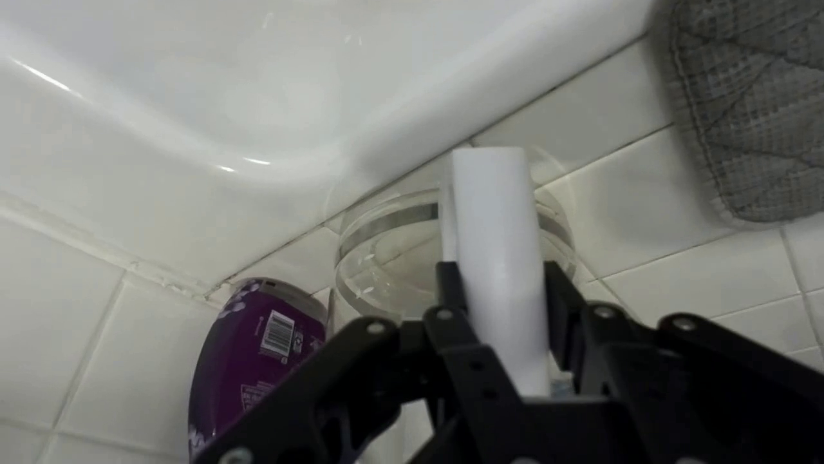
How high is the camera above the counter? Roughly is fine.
around 19 cm
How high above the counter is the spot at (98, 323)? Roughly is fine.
around 5 cm
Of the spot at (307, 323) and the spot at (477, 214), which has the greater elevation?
the spot at (477, 214)
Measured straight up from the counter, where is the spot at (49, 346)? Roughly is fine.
around 7 cm
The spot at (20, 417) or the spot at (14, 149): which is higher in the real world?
the spot at (20, 417)
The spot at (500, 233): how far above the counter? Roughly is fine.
around 8 cm
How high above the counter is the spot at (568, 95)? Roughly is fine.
around 0 cm
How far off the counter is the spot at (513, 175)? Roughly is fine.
around 6 cm
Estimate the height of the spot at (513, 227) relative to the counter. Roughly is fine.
around 8 cm
